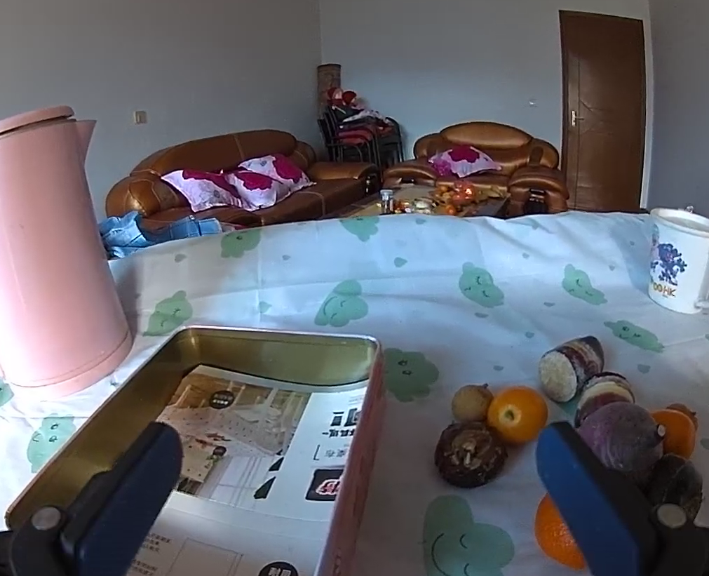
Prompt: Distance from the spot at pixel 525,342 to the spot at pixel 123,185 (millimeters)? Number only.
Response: 2636

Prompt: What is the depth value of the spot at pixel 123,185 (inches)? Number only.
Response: 91.9

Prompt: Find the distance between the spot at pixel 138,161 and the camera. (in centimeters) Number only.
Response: 256.8

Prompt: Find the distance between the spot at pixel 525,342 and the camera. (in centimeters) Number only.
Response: 33.5

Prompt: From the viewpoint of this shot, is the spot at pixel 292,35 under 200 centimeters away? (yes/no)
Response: No

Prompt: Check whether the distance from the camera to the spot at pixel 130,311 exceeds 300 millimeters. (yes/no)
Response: Yes

